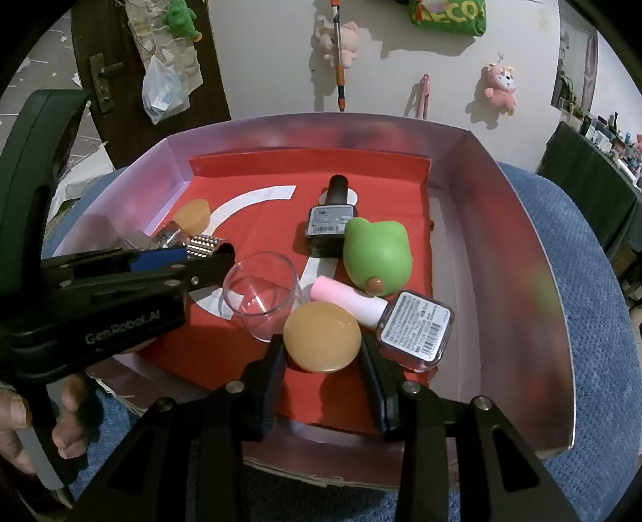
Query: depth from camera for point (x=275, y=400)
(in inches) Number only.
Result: 3.2
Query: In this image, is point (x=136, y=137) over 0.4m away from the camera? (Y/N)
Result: Y
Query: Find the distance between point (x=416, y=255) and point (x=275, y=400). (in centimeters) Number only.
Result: 12.7
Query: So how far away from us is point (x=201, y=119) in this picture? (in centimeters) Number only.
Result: 94.7
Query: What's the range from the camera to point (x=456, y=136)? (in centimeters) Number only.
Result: 15.8
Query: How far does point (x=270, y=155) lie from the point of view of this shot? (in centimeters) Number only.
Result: 21.2
